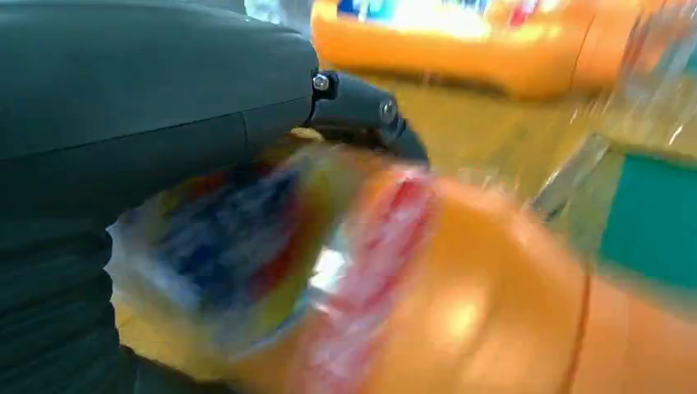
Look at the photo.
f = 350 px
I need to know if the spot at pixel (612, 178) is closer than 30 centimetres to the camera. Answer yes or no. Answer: yes
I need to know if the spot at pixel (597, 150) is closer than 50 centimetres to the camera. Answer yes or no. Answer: yes
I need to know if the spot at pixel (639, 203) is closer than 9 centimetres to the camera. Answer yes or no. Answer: no
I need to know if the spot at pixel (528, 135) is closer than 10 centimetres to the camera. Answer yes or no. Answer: no
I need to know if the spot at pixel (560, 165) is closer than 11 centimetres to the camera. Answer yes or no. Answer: no
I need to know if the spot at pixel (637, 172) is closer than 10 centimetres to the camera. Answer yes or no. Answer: no
